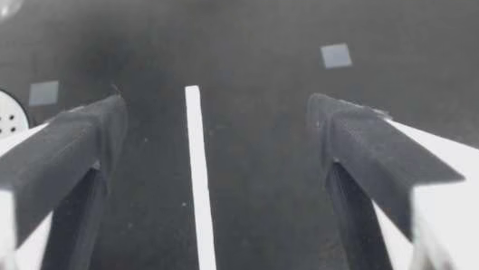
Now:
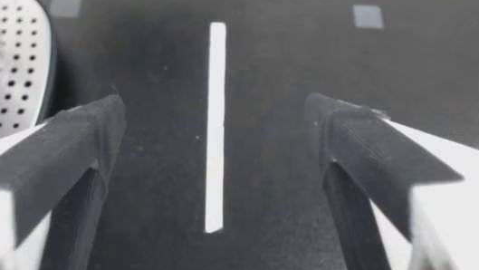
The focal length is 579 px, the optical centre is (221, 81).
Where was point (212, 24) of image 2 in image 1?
[186, 89]
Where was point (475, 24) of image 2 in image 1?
[442, 45]
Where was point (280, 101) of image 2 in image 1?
[260, 155]
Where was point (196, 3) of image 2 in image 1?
[167, 69]
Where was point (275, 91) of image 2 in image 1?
[254, 146]
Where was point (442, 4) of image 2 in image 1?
[406, 32]
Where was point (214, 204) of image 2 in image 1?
[207, 269]
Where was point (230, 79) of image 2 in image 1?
[209, 140]
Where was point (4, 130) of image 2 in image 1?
out of view
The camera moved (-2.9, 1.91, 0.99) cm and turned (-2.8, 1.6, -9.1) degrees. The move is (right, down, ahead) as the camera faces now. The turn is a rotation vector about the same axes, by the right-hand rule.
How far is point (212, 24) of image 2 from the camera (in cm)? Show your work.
In image 1: (186, 89)
Lens distortion: small
Corrected for the turn = (186, 89) rotated by (2.8, -1.6, 9.1) degrees = (171, 54)
Shift in x = 171 - 212 = -41 px
Pixels from centre = 171 - 221 = -50 px
Depth = (focal length * move right - pixels from centre * move ahead) / shift = (579 * (-2.9) - (-50) * 0.99) / (-41) = (-1679.1 - (-49.5)) / (-41) = -1629.6 / (-41) = 39.7 cm
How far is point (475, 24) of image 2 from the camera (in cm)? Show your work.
In image 1: (442, 45)
Lens distortion: small
Corrected for the turn = (442, 45) rotated by (2.8, -1.6, 9.1) degrees = (429, 51)
Shift in x = 429 - 475 = -46 px
Pixels from centre = 429 - 221 = 208 px
Depth = (focal length * move right - pixels from centre * move ahead) / shift = (579 * (-2.9) - 208 * 0.99) / (-46) = (-1679.1 - 205.92) / (-46) = -1885.02 / (-46) = 41.0 cm
